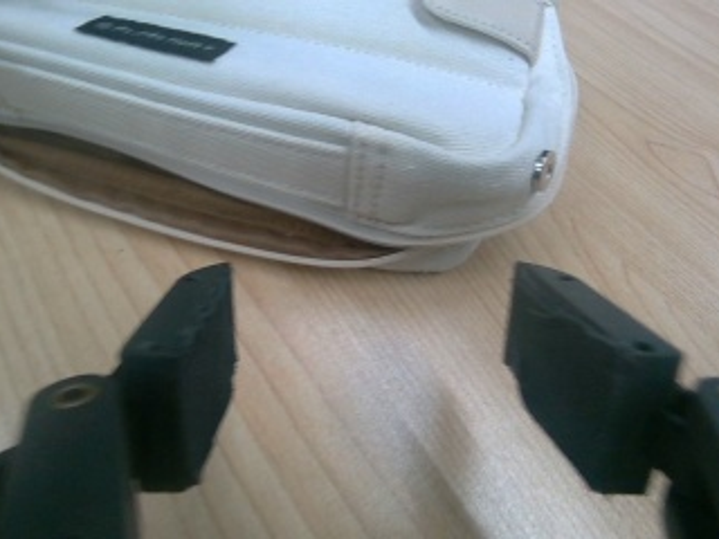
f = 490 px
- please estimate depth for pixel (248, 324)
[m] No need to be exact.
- 0.14 m from the camera.
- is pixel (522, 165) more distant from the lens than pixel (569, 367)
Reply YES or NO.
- YES
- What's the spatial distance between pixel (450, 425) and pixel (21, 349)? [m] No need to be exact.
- Just about 0.12 m.
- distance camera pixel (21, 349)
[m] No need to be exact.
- Estimated at 0.14 m.
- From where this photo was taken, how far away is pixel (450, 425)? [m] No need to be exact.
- It's 0.13 m away.
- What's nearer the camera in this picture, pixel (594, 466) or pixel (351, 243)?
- Pixel (594, 466) sits closer.
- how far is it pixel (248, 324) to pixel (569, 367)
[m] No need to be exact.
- Roughly 0.09 m in a straight line.
